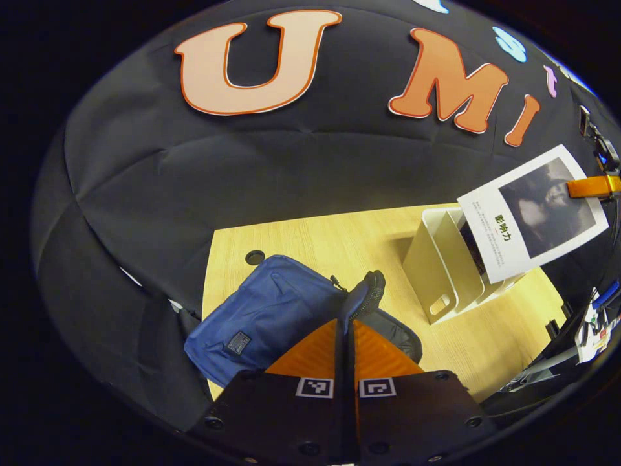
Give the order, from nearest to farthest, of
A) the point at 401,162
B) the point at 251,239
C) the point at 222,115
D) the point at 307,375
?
the point at 307,375 < the point at 222,115 < the point at 401,162 < the point at 251,239

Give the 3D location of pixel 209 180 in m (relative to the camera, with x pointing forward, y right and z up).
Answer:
(0.503, -0.280, 0.160)

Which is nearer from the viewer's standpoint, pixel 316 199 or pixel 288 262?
pixel 288 262

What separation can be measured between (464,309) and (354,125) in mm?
590

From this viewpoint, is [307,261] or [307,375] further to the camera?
[307,261]

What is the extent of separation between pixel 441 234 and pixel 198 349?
63.3 cm

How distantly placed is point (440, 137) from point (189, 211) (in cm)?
79.1

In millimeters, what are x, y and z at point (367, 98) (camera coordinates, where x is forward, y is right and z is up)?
(357, 114, 342)

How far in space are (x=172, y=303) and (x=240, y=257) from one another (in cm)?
39.5

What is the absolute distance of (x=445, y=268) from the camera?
34.7cm

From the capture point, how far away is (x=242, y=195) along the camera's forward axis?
574 mm

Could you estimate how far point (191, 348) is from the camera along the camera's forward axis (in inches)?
10.92

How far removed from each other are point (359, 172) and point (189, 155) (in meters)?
0.465

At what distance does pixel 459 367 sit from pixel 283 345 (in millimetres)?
402

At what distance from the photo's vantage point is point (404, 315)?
41.3 cm

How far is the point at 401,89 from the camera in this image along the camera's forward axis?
32.8 cm

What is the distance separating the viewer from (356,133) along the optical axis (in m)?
0.444

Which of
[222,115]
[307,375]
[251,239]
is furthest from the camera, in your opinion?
[251,239]

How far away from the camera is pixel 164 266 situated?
56.9 centimetres

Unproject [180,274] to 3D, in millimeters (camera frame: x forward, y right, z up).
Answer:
(621, -471, -159)

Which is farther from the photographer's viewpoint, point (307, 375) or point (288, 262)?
point (288, 262)

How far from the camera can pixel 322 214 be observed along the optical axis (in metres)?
0.697

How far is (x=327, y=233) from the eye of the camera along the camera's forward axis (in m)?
0.642
